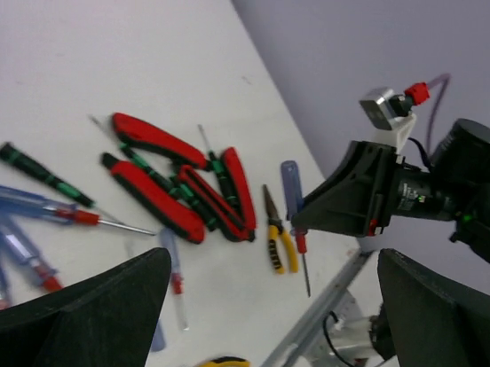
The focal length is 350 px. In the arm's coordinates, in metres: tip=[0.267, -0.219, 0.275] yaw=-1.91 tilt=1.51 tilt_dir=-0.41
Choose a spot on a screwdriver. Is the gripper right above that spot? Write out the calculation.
Screwdriver: at (28, 204)
Where the gripper would land: (50, 354)
Error right in the image ≈ -0.068 m
Error up in the image ≈ 0.123 m
Image right, in the arm's axes = (cos(yaw), sin(yaw)) = (cos(-1.91), sin(-1.91)) = (-0.333, -0.943)
Image up, in the arm's axes = (-sin(yaw), cos(yaw)) = (0.943, -0.333)
Move = error right × image right + error up × image up = -0.068 × (-0.333, -0.943) + 0.123 × (0.943, -0.333) = (0.139, 0.023) m
Goal = tip + move = (0.267, -0.219) + (0.139, 0.023) = (0.406, -0.196) m
Length of the move = √(0.139² + 0.023²) = 0.141 m
Lined up (within 0.02 m)? 0.141 ≥ 0.02, so no
